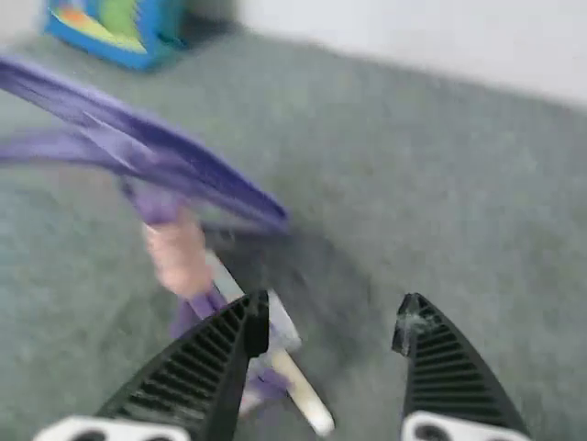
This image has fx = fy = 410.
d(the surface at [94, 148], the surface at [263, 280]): 16.2 cm.
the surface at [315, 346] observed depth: 25.4 cm.
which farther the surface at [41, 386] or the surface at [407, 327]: The surface at [41, 386].
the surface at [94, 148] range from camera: 14.5 cm.
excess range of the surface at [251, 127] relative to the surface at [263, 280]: 11.5 cm.
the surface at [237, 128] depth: 40.1 cm.
